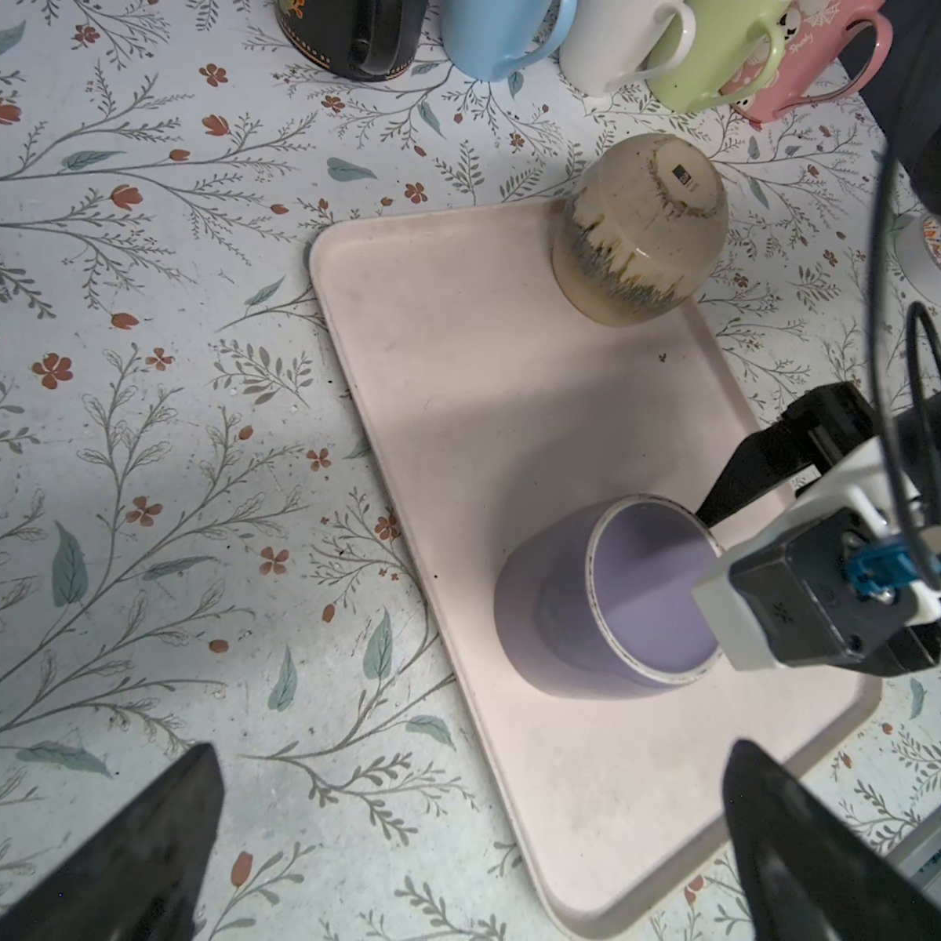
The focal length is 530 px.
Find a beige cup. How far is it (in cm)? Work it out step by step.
Position in the image: (638, 236)
Edges: (577, 189), (708, 276)
Size in pixels = sqrt((708 - 577)^2 + (276 - 189)^2) = 157 px
Real size: about 9.4 cm
Depth = focal length * real size / size in pixels = 530 * 9.4 / 157 = 31.7 cm
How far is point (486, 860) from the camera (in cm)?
24.8
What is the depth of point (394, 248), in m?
0.34
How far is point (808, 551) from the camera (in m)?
0.16
